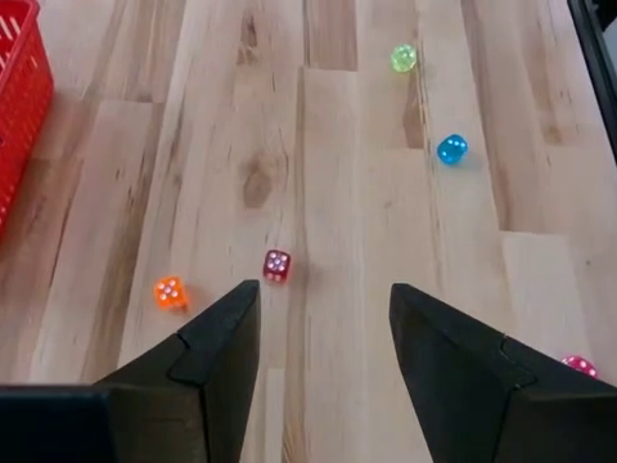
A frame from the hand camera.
- Suppose the orange die at pixel (170, 295) gets packed so it sits right over the blue die at pixel (451, 149). In the photo, does the orange die at pixel (170, 295) move left or right?
Options: left | right
- right
- To set a block down between the blue die at pixel (451, 149) and the orange die at pixel (170, 295) in the image, which side of the blue die at pixel (451, 149) should it go on, right or left?
Options: right | left
- left
- With a dark bar growing down from the image's top, would the blue die at pixel (451, 149) stay uncovered longer than the dark red die at pixel (275, 265)?
Options: yes | no
- no
- To drag the green die at pixel (404, 58) toward the centre of the photo, which way should it be pulled, right or left?
Options: left | right
- left
